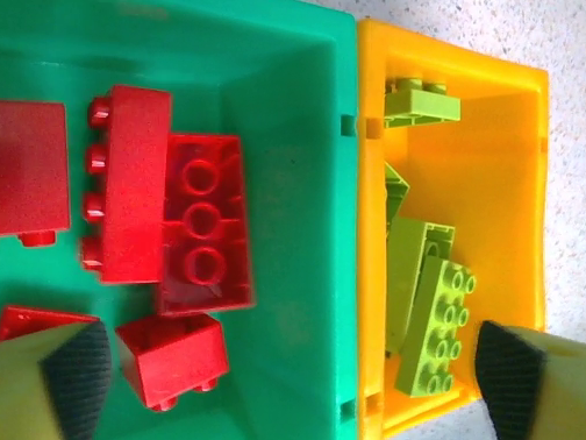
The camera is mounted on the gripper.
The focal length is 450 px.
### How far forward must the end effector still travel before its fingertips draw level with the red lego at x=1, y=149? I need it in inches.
1.8 inches from the fingertips.

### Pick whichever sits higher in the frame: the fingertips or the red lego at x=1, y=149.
The red lego at x=1, y=149 is higher in the frame.

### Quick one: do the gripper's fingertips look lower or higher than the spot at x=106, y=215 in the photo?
In the photo, the gripper's fingertips appear lower than the spot at x=106, y=215.

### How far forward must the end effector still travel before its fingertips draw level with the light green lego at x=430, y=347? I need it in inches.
3.3 inches from the fingertips.

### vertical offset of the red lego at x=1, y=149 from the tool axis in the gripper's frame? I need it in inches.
It's 0.9 inches up.

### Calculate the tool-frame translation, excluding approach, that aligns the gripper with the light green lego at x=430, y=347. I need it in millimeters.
You'd move 63 millimeters right and 89 millimeters down.

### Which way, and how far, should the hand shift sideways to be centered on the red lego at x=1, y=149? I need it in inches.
For the red lego at x=1, y=149: 3.2 inches left.

